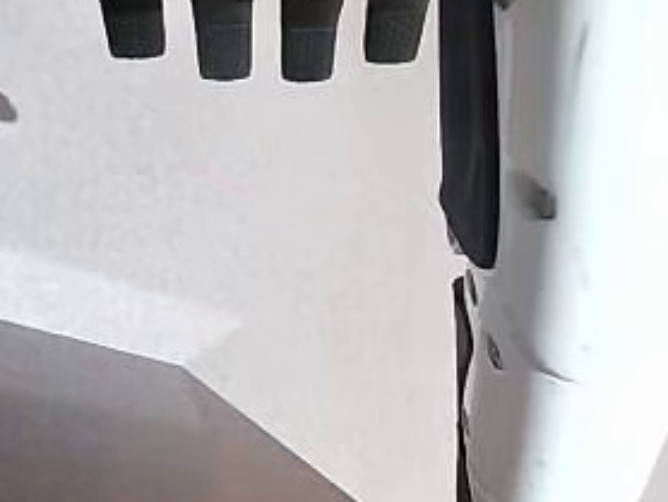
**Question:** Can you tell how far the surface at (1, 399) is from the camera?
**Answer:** approx. 0.412 meters

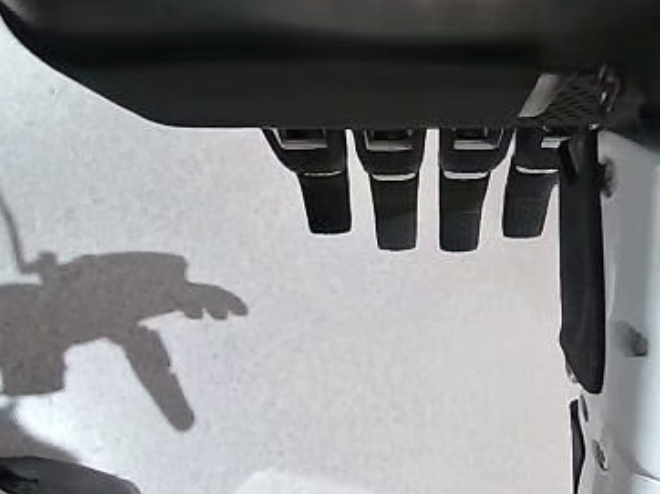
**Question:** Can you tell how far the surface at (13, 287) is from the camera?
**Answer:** approx. 0.530 meters

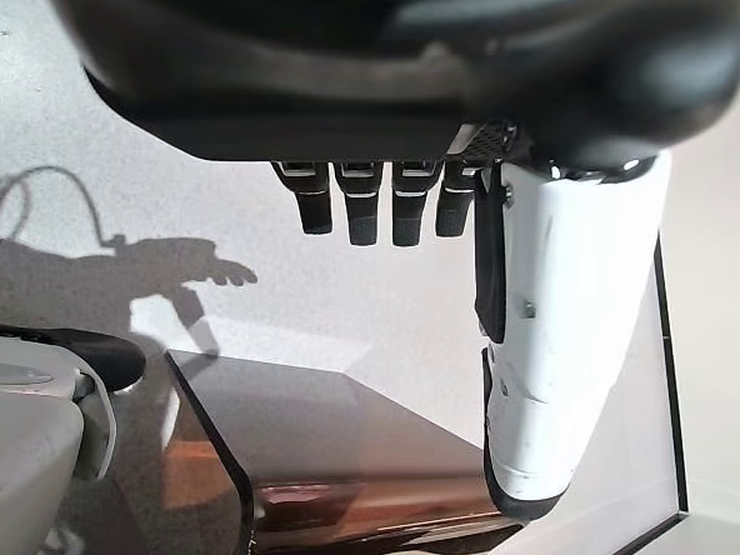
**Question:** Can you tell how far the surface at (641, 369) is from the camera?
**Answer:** approx. 1.338 meters

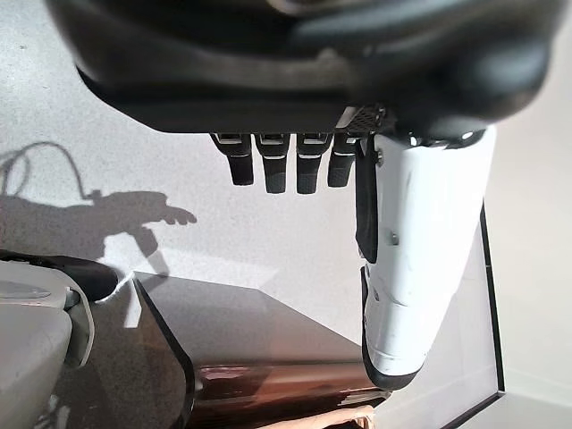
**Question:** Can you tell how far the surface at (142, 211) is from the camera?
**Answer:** approx. 0.545 meters

